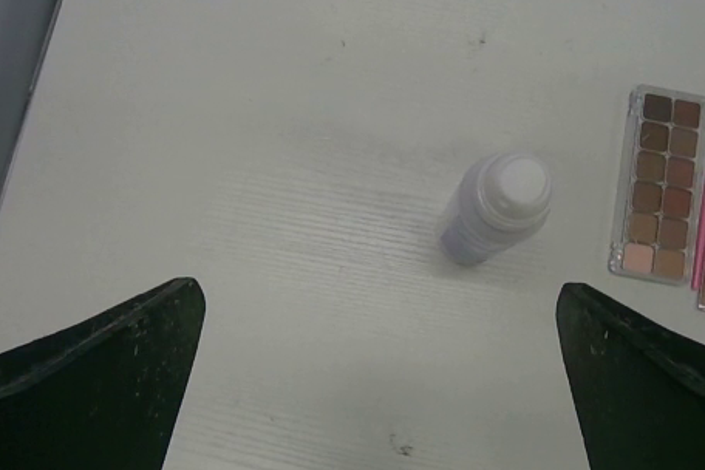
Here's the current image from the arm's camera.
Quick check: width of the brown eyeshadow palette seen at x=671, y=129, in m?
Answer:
0.054
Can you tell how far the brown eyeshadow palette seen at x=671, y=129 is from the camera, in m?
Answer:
0.409
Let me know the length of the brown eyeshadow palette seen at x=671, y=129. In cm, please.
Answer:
13.0
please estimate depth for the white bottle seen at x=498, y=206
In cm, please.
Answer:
24.7
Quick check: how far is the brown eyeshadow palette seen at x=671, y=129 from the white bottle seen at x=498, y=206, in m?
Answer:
0.224
